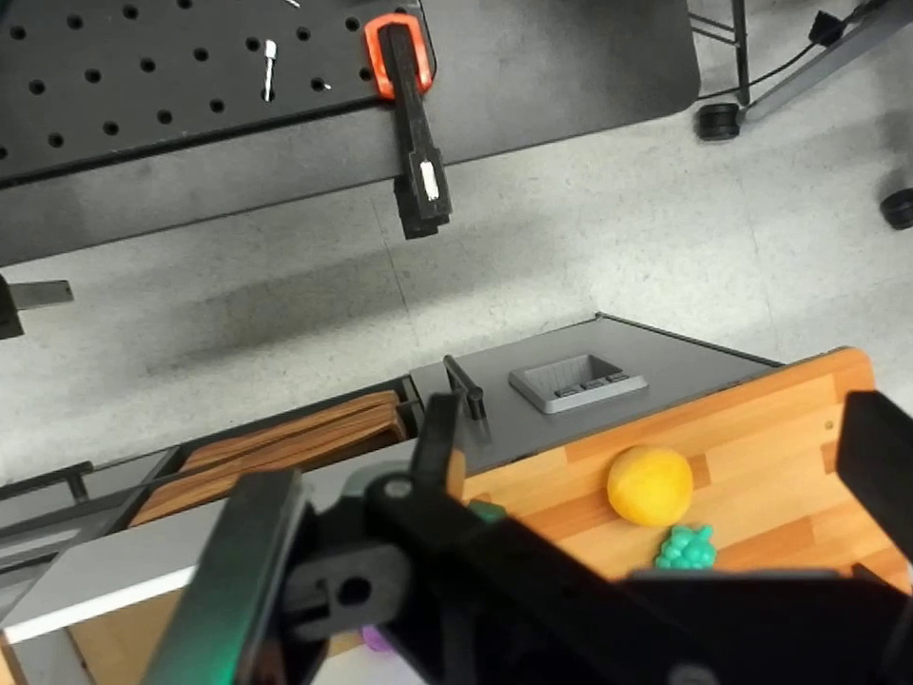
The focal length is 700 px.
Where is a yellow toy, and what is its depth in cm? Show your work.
Position in the image: (650, 469)
Edges: (608, 481), (691, 491)
Size in pixels = √((691 - 608)² + (491 - 481)²) = 84 px
True size ≈ 6.9 cm
Depth = focal length × true size / size in pixels = 700 × 6.9 / 84 = 57.5 cm
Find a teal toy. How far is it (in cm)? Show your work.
Position in the image: (689, 553)
Edges: (661, 547), (713, 547)
Size in pixels = 713 - 661 = 52 px
True size ≈ 4.4 cm
Depth = focal length × true size / size in pixels = 700 × 4.4 / 52 = 59.2 cm
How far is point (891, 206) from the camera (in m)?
1.251
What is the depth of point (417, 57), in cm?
36.0
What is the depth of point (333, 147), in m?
0.372
